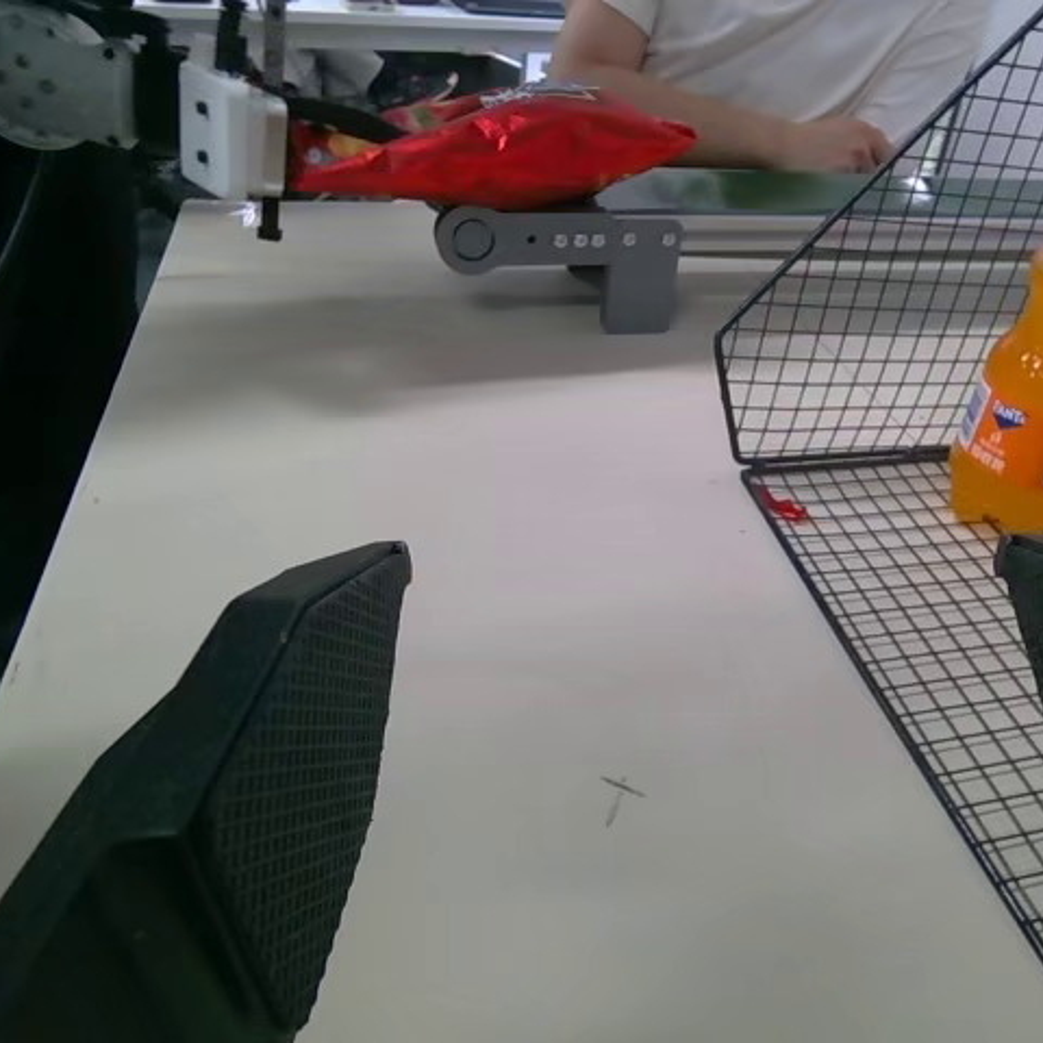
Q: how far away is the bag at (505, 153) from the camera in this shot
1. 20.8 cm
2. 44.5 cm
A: 2
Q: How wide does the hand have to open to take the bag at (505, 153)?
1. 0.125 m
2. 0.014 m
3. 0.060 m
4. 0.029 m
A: 3
